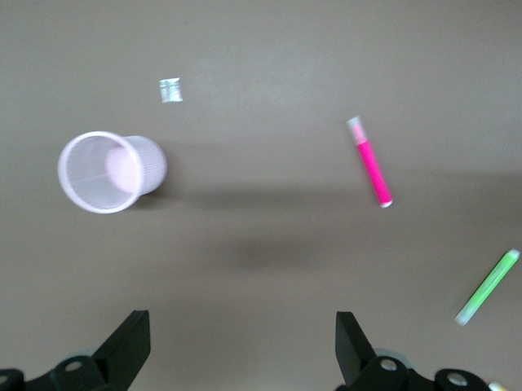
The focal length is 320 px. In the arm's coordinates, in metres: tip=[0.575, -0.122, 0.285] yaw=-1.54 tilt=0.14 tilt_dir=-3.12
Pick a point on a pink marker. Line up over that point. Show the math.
Pink marker: pixel (363, 144)
Going straight down, the gripper lands at: (256, 197)
Offset right in the image ≈ 0.146 m
Offset up in the image ≈ 0.071 m
Image right, in the arm's axes = (cos(yaw), sin(yaw)) = (cos(-1.54), sin(-1.54)) = (0.031, -1.000)
Image up, in the arm's axes = (-sin(yaw), cos(yaw)) = (1.000, 0.031)
Move = offset right × image right + offset up × image up = 0.146 × (0.031, -1.000) + 0.071 × (1.000, 0.031) = (0.076, -0.144) m
Goal = tip + move = (0.575, -0.122) + (0.076, -0.144) = (0.651, -0.266) m
Length of the move = √(0.076² + (-0.144)²) = 0.163 m
Already lined up (within 0.02 m)? 0.163 ≥ 0.02, so no
